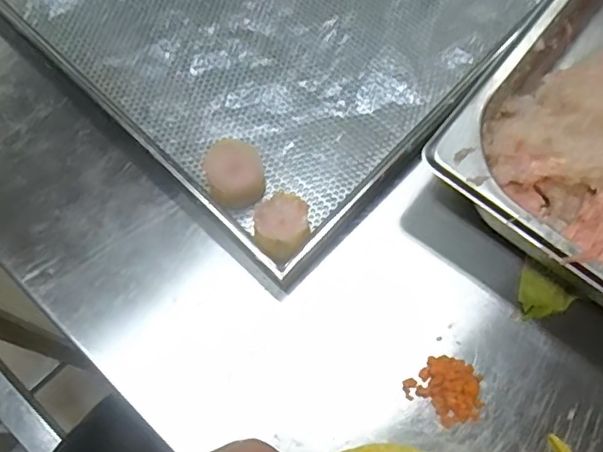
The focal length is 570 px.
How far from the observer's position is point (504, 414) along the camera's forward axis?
35.8cm

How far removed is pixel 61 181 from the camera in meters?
0.416

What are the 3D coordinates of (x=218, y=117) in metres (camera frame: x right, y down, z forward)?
(-0.063, -0.081, 0.434)

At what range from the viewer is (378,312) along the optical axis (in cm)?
39.3

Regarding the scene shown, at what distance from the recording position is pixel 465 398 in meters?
0.352

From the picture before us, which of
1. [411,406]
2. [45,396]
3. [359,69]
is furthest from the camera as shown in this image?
[45,396]

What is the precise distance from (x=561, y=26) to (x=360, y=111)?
0.167 metres

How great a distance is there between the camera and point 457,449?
349 millimetres

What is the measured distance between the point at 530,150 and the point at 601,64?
12.8cm

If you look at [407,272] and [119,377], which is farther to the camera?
[407,272]

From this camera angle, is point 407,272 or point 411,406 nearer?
point 411,406

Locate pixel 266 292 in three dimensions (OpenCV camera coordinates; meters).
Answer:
(-0.024, 0.046, 0.389)

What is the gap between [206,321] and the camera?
0.380 meters

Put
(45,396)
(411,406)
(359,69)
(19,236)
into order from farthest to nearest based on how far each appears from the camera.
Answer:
(45,396), (359,69), (19,236), (411,406)

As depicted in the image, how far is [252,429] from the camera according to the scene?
352mm

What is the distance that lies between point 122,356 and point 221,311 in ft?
0.226

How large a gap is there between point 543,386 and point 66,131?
1.260 feet

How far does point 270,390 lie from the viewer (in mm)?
366

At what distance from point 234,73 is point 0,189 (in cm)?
19.1

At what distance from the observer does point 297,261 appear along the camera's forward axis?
0.374 meters

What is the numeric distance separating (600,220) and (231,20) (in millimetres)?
316

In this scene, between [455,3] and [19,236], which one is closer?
[19,236]

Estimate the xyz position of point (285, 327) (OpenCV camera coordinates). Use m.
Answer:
(-0.011, 0.070, 0.383)
